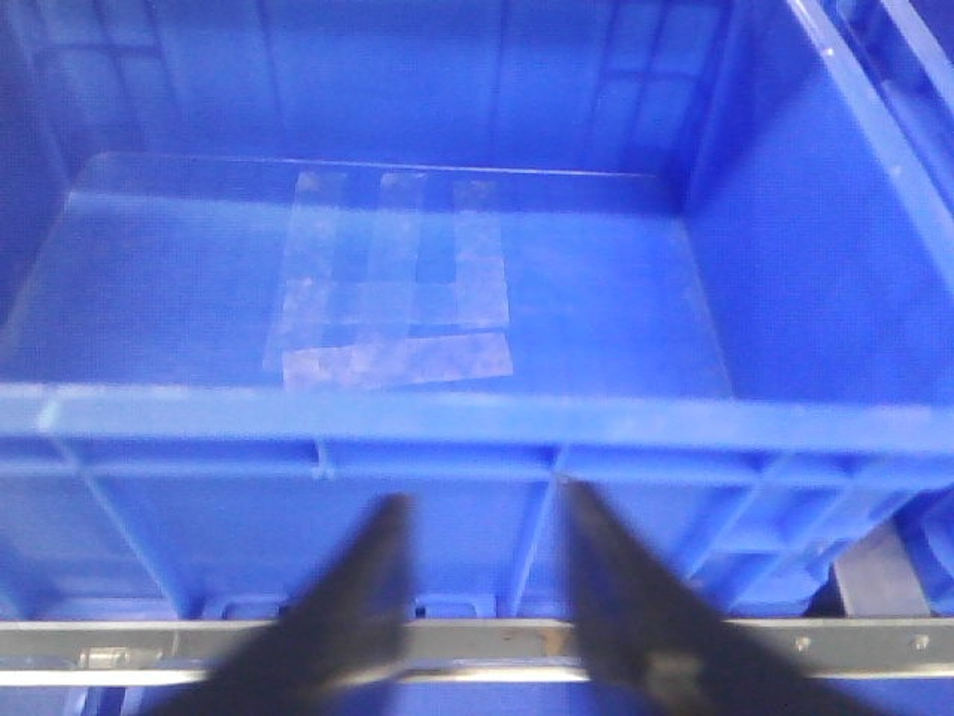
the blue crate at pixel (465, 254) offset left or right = 0.6 centimeters left
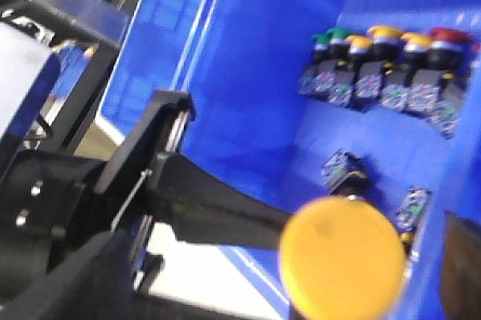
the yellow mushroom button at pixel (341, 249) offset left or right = 1.7 centimeters right
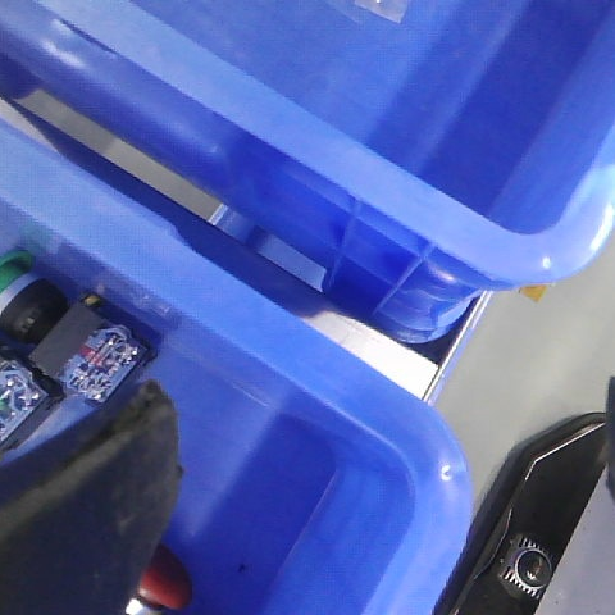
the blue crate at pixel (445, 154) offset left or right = 3.7 centimeters right
